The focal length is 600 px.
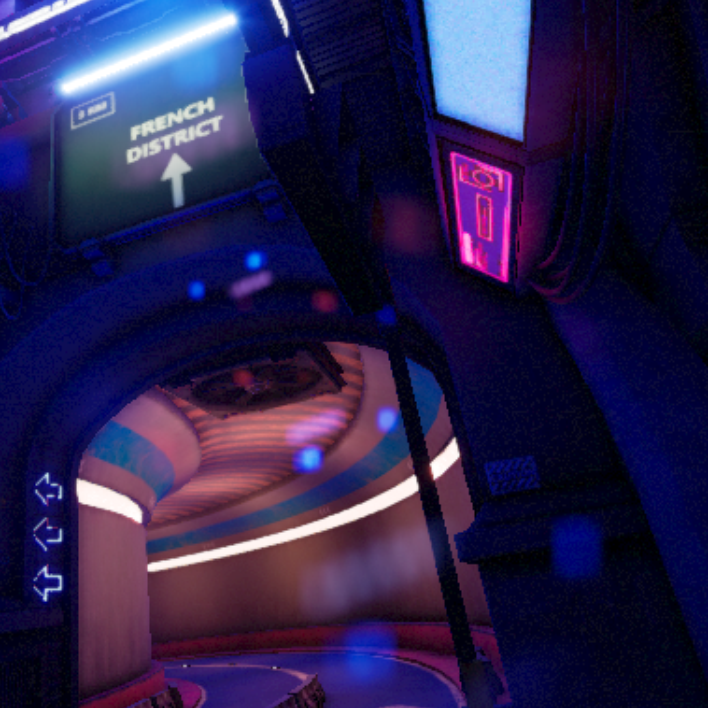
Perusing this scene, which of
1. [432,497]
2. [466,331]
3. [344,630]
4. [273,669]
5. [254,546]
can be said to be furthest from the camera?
[254,546]

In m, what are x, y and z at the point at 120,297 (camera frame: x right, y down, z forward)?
(-6.76, -1.61, 16.42)

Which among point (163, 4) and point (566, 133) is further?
point (163, 4)

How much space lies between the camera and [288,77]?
10.8 feet

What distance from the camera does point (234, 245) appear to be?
15.2m

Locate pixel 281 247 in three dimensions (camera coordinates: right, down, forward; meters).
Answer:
(-1.92, -2.70, 14.97)

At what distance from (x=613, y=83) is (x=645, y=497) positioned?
19.4 ft

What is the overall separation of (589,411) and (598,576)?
2997mm

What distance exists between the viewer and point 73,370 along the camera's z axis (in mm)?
17946

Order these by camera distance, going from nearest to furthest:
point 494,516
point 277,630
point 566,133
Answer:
point 566,133 < point 494,516 < point 277,630

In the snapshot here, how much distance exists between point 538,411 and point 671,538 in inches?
150

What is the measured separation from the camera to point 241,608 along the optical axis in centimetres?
5053

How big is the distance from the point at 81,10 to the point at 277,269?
13774mm

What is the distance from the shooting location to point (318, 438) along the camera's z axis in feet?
115

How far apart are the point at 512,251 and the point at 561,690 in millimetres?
7474

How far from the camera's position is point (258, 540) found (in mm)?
50912

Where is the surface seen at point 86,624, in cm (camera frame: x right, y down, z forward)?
(-931, 939, 1980)

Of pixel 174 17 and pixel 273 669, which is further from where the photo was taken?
pixel 273 669

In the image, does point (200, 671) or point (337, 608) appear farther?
point (337, 608)

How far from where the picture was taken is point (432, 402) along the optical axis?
926 inches

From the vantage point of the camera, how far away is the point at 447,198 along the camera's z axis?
35.7 ft

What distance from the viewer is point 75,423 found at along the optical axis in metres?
19.2

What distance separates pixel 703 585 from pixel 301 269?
1098 cm
